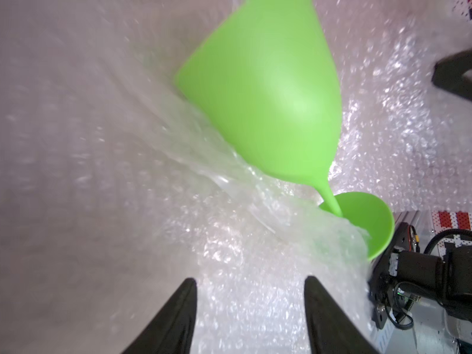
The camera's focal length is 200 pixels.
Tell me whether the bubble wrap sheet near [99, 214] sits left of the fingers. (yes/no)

yes

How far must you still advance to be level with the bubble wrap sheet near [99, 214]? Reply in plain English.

Along the tool axis, the bubble wrap sheet near [99, 214] sits beyond the tool tip by 0.026 m.

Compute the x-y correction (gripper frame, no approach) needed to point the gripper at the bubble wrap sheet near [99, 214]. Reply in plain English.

The in-plane displacement from the gripper axis to the bubble wrap sheet near [99, 214] amounts to 0.082 m left and 0.021 m up.

